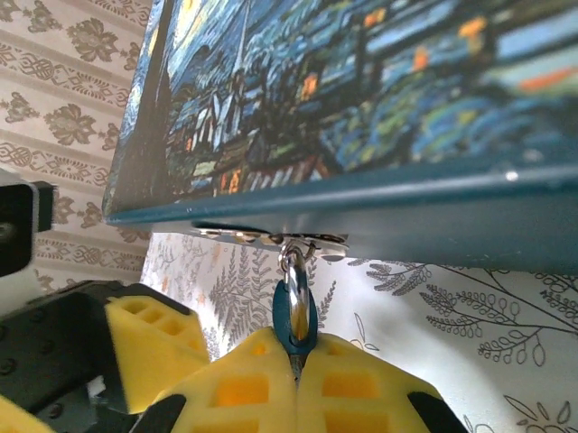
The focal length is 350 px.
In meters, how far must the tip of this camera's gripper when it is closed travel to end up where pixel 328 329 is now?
0.06

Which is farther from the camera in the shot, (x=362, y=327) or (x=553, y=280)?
(x=362, y=327)

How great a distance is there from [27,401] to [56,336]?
2.7 centimetres

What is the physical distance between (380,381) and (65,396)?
0.537ft

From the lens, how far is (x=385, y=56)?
4.7cm

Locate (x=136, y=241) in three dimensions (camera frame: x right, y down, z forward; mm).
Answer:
(-287, 46, 652)

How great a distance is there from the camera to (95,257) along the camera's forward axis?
626mm

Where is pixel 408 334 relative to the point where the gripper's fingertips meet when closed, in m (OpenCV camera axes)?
(0.038, 0.004, 0.023)

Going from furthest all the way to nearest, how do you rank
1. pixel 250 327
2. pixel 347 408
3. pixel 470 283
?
1. pixel 250 327
2. pixel 470 283
3. pixel 347 408

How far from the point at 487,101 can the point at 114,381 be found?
0.19 metres

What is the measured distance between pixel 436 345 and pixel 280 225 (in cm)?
7.2

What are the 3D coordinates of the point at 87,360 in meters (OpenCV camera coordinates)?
(-0.101, 0.071, 0.172)

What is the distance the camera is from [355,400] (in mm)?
62

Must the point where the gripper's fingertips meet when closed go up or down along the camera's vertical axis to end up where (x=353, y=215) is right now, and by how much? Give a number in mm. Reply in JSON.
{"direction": "up", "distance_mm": 36}

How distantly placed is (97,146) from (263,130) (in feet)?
2.08

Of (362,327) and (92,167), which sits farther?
(92,167)

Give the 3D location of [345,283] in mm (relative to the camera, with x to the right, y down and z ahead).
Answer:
(23, 28, 149)

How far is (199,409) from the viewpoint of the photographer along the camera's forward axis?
6.0 centimetres

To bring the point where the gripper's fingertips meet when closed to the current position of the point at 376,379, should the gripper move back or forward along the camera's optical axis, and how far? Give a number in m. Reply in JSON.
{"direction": "back", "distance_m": 0.025}

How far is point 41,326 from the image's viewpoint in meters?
0.15

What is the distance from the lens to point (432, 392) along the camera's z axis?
62 mm

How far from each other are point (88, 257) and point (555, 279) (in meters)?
0.69

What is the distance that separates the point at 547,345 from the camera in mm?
83

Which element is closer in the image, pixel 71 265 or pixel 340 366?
pixel 340 366

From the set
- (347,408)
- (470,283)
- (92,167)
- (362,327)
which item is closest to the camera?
(347,408)

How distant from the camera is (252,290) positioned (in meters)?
0.22

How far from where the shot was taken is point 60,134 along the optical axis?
569 millimetres
